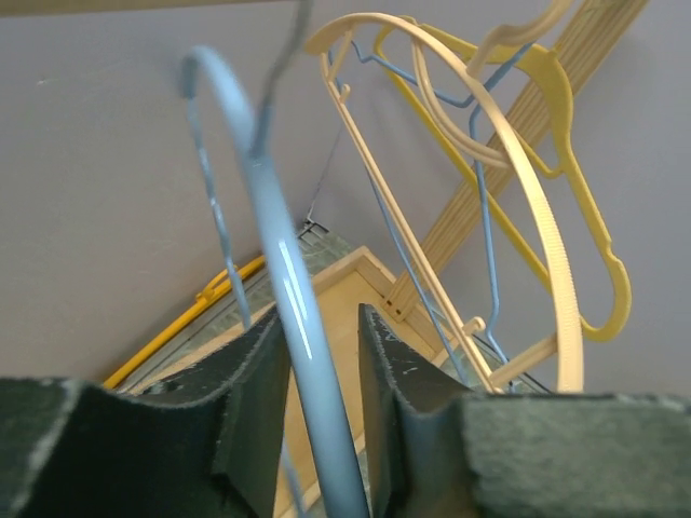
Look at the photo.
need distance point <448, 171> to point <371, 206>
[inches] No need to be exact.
7
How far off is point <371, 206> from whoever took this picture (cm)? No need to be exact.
74
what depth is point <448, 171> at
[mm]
613
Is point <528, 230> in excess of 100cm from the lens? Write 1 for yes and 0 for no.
0
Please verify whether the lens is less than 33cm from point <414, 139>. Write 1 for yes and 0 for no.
0
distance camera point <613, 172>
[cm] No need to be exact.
51
